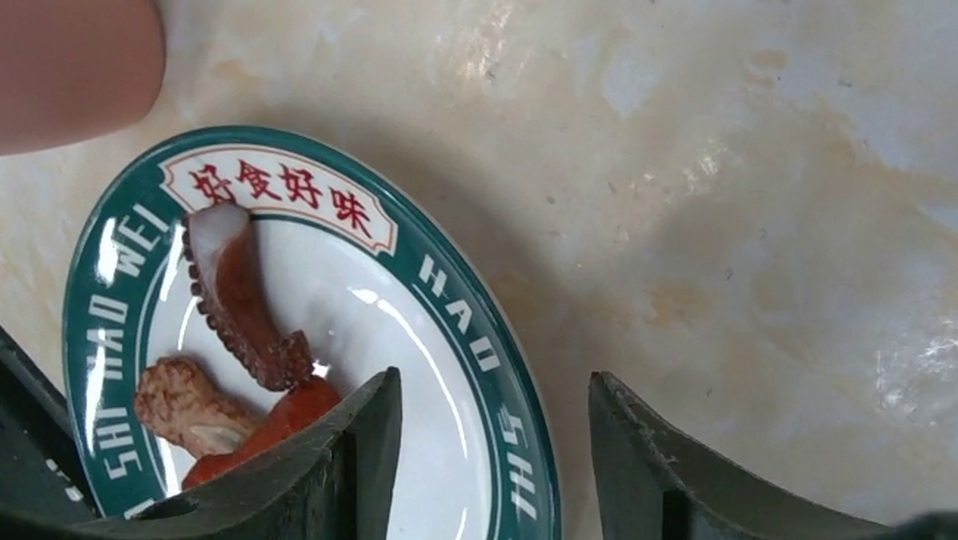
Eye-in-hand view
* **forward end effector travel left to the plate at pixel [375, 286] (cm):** 4.5
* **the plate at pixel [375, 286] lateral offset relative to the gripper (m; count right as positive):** -0.037
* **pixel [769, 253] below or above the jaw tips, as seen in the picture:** above
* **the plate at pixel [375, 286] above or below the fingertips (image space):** above
